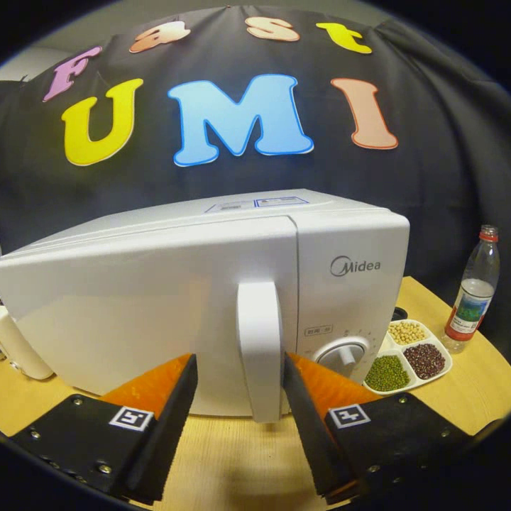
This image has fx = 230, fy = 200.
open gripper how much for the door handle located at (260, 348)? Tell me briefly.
It measures about 2 cm.
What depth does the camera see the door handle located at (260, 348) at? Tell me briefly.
Roughly 10 cm.
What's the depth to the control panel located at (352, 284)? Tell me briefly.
Roughly 11 cm from the viewpoint.
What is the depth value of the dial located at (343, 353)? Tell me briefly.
That's 13 cm.
